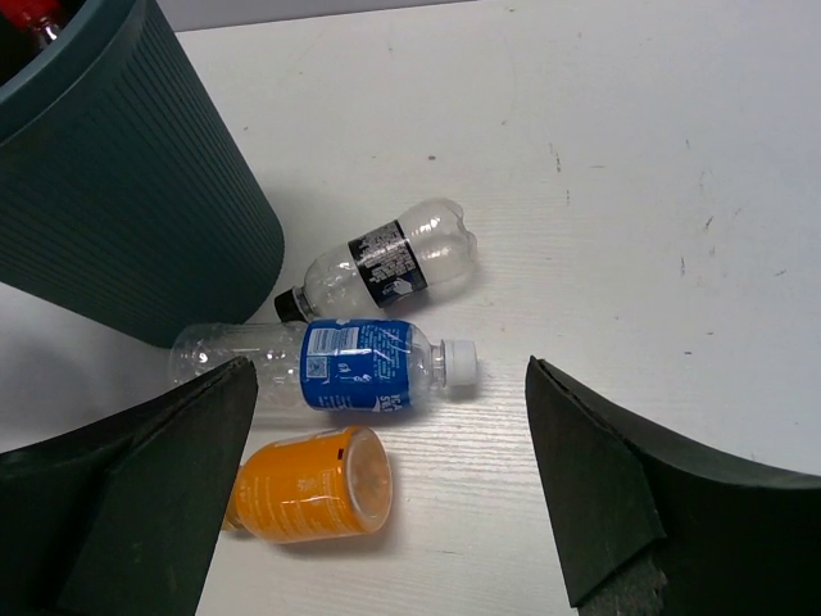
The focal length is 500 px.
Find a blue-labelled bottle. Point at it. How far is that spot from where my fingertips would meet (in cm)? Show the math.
Where the fingertips would meet: at (389, 371), depth ~ 14.9 cm
Blue-labelled bottle: at (363, 365), depth ~ 32.0 cm
Forward = object depth - fingertip depth = 32.0 - 14.9 = 17.1 cm
Right of the fingertips ~ -2.4 cm
Down from the fingertips ~ 1.5 cm
Total distance = sqrt(forward**2 + right**2 + down**2) = sqrt(17.1**2 + (-2.4)**2 + 1.5**2) = 17.3 cm
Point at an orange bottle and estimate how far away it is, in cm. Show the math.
Pixel: (321, 487)
Edge pixels: (299, 439), (312, 539)
Size in pixels = sqrt((312 - 299)**2 + (539 - 439)**2) = 101 px
True size ~ 5.8 cm
Distance = focal length * true size / size in pixels = 500 * 5.8 / 101 = 28.7 cm
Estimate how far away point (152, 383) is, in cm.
41.3
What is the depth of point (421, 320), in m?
0.391
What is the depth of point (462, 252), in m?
0.363
